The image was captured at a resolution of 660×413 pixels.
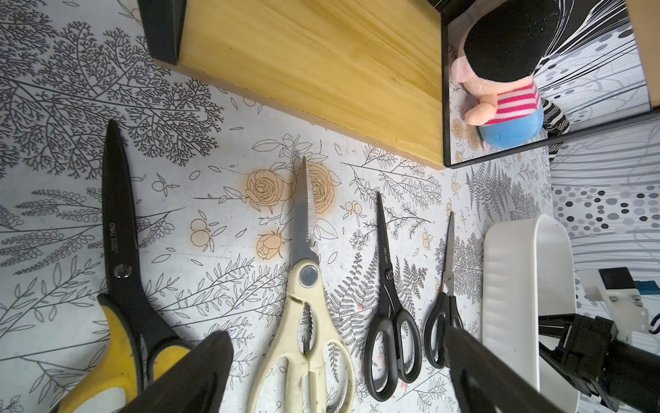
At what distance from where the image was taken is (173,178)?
13.9 cm

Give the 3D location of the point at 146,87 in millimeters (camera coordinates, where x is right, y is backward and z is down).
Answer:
(-109, -135, -66)

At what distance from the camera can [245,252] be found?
0.159 meters

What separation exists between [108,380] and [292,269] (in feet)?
0.337

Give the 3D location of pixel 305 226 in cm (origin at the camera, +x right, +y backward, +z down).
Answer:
(-2.2, -17.7, 1.4)

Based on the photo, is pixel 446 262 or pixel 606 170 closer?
pixel 446 262

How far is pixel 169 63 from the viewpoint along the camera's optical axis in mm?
130

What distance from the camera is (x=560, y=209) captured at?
23.47 inches

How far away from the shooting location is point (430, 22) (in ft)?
0.958

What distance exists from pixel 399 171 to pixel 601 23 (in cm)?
40.6

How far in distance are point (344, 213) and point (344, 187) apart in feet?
0.072

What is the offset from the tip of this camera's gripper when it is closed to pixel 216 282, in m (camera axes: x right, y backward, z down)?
(-0.075, -0.053, -0.006)

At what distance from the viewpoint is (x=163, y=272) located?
0.437 feet

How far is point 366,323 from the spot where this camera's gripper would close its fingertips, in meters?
0.131

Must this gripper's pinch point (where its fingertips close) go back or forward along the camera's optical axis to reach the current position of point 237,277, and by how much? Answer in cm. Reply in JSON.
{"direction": "forward", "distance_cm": 6.0}

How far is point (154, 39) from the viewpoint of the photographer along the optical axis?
11.3 cm

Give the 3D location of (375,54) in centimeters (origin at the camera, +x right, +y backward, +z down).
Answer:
(4.2, -23.2, -14.3)

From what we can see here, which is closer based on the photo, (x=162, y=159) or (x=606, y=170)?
(x=162, y=159)

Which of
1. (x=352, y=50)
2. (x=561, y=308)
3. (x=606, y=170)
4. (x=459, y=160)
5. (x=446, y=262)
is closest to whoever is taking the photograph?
(x=352, y=50)

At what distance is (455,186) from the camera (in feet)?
1.040

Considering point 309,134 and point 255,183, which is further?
point 309,134

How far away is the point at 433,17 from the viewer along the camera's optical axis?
29.9 centimetres

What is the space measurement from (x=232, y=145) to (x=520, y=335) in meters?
0.368

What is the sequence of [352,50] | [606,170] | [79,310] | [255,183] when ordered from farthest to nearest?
[606,170], [352,50], [255,183], [79,310]

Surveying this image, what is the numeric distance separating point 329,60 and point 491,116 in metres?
0.258

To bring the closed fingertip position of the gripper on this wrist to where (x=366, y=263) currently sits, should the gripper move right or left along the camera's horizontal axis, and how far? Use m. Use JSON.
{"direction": "right", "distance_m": 0.031}

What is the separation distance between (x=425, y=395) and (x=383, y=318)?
11.3cm
